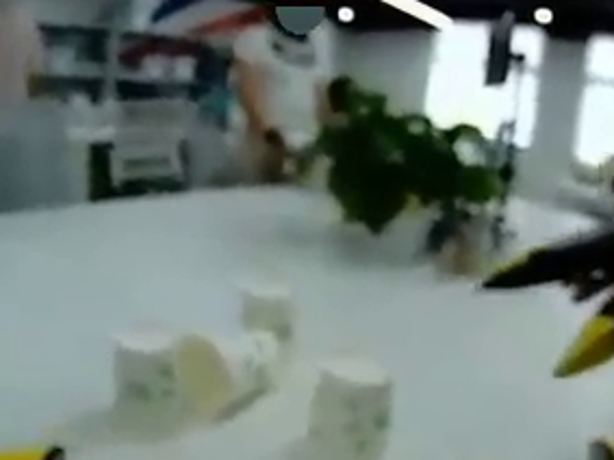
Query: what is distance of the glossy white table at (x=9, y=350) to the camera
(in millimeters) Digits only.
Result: 419
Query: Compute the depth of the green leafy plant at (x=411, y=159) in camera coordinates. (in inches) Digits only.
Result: 30.2
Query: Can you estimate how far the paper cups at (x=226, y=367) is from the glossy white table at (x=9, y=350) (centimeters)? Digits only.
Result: 26.9
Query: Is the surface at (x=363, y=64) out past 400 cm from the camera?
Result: Yes.
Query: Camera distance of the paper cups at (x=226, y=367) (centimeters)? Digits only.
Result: 36.1
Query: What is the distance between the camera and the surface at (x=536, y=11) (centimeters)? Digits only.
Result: 440.7
